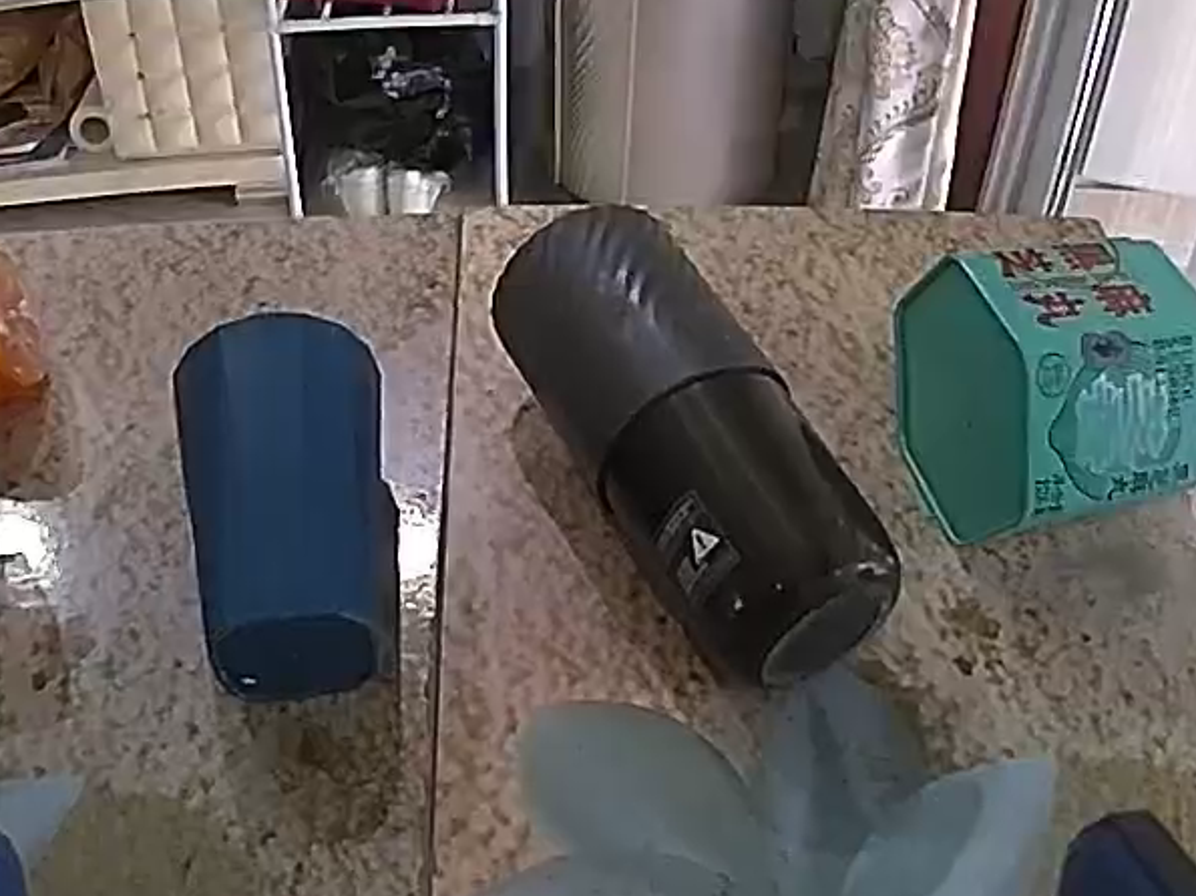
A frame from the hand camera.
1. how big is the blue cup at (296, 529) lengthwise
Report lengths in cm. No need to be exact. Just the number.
13
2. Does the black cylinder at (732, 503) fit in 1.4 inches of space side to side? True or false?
False
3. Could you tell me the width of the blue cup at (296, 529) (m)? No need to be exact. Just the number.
0.06
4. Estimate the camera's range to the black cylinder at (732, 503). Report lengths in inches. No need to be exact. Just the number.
15
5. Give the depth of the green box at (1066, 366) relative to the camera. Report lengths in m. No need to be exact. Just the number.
0.37
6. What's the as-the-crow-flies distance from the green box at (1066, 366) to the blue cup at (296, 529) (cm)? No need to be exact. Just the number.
25
